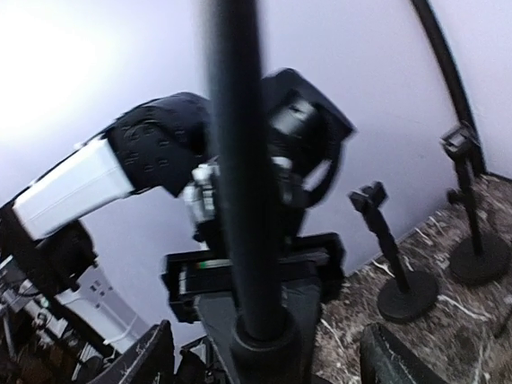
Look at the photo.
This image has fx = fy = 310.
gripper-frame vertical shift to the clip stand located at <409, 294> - 270 millimeters down
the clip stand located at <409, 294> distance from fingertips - 448 millimeters
